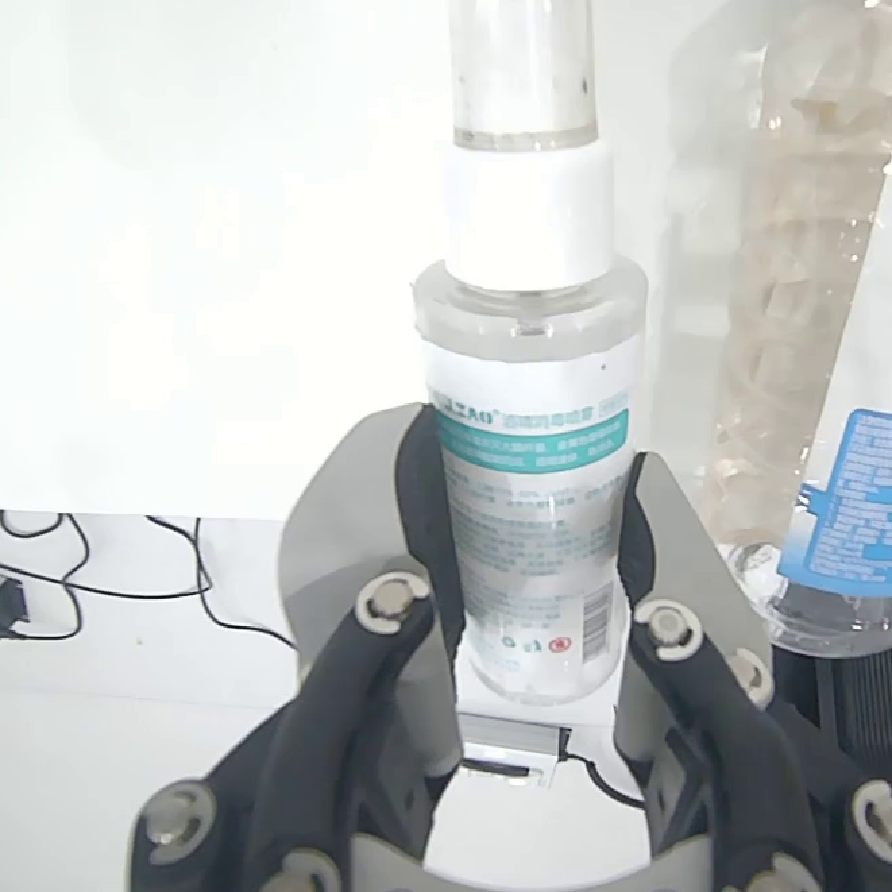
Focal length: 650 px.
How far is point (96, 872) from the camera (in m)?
1.84
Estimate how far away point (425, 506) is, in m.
0.11
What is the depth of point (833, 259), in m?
0.12
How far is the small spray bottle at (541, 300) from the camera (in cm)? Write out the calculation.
True size ≈ 3.7 cm
Edges: (416, 300), (644, 300)
Size in the image = 644 − 416 = 228 px
Depth = focal length × true size ÷ size in the image = 650 × 3.7 ÷ 228 = 10.5 cm
